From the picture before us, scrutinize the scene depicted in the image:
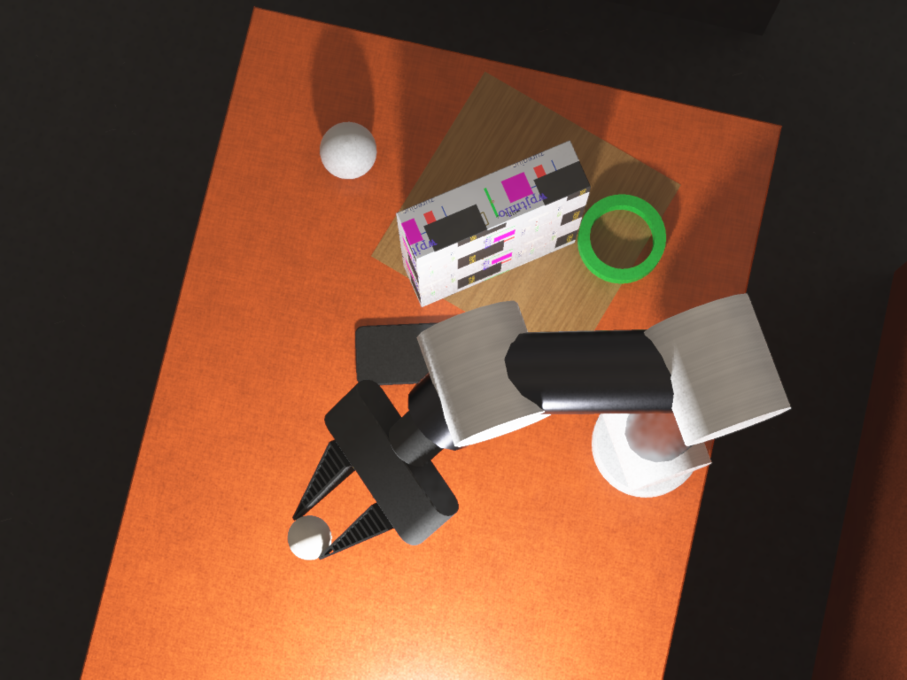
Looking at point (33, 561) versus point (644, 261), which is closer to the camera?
point (644, 261)

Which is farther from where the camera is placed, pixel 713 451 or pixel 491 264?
pixel 713 451

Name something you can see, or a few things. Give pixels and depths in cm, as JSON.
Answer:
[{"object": "box", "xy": [493, 223], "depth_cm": 202.8}]

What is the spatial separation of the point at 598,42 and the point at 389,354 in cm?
92.9

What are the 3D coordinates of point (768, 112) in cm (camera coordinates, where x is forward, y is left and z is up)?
(301.5, -48.2, 34.8)

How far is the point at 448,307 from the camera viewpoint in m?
2.309

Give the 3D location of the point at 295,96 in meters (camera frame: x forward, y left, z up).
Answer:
(2.348, 0.189, 0.290)

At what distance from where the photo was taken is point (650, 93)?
302.0 cm

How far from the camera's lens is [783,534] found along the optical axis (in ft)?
9.571

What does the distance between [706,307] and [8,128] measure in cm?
167.0

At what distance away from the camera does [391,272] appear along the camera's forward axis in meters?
2.315

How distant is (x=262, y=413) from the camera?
2.290 metres

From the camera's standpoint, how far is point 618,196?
2304mm

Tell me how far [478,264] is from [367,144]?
0.209 meters

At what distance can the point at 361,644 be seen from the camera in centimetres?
225.0

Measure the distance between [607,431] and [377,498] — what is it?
0.492m

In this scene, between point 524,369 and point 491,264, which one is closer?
point 524,369

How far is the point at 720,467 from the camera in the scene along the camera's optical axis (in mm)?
2932
